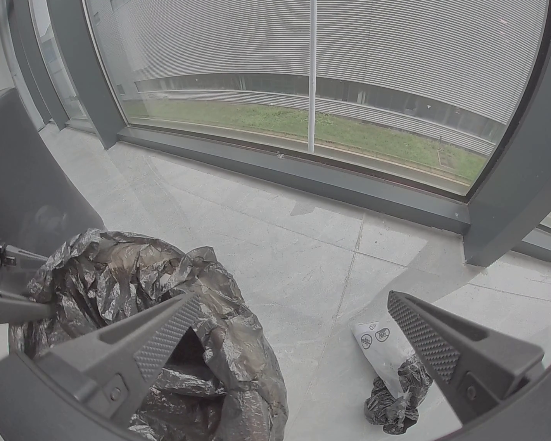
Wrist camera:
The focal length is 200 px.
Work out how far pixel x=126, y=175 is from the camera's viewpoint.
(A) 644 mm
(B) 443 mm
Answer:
(A) 644 mm
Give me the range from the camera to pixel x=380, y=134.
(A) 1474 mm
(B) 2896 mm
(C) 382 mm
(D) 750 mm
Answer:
(C) 382 mm
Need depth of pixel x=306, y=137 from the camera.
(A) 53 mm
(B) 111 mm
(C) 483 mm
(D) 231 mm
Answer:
(C) 483 mm
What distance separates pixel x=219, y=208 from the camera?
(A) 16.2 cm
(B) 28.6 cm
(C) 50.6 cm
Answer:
(C) 50.6 cm
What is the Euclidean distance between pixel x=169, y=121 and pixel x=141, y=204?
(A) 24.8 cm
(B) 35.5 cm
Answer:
(B) 35.5 cm
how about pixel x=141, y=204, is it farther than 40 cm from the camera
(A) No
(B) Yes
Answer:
(B) Yes
